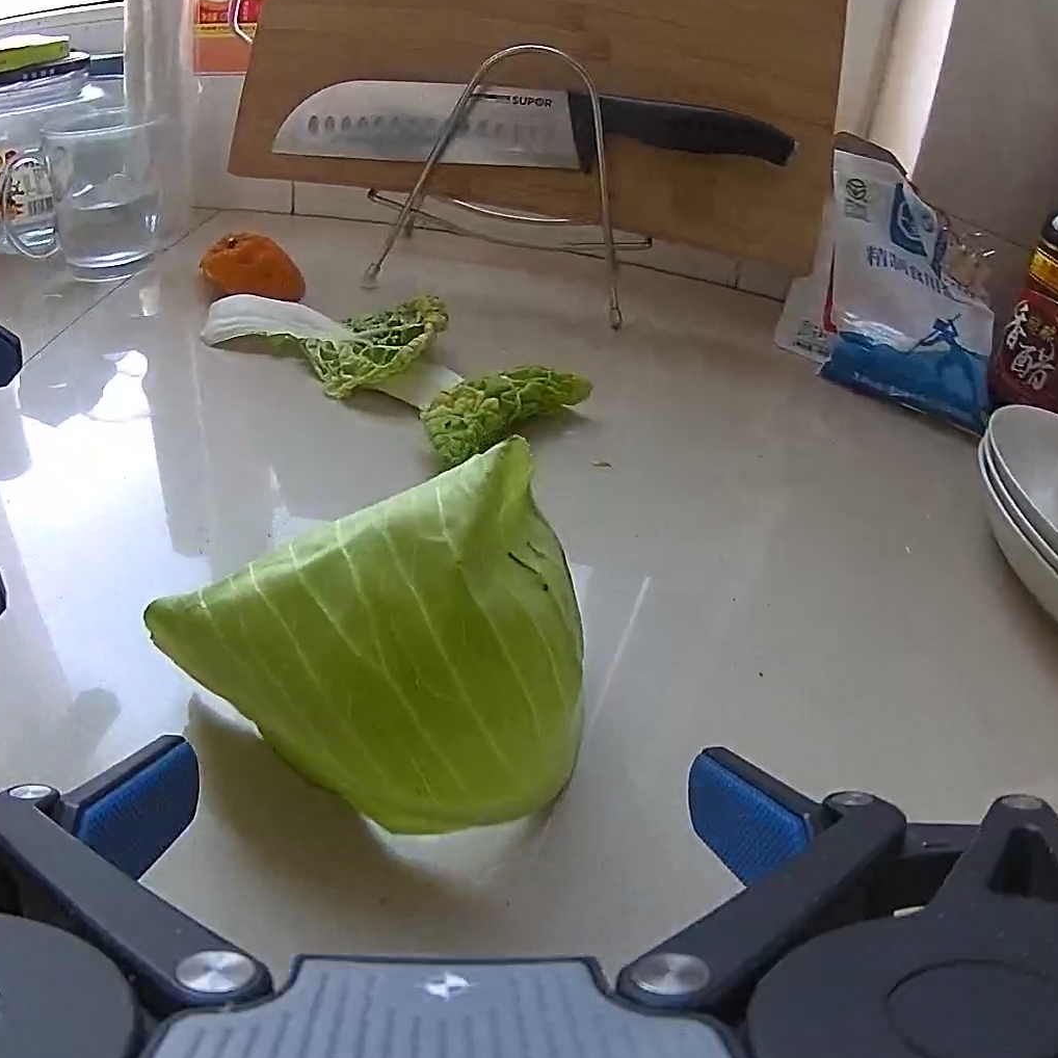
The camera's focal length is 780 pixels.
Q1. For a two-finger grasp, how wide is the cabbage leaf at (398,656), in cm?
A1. approximately 7.7 cm

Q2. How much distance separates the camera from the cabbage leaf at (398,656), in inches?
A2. approximately 6.0 in

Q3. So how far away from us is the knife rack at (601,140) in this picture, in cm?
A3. approximately 37.2 cm

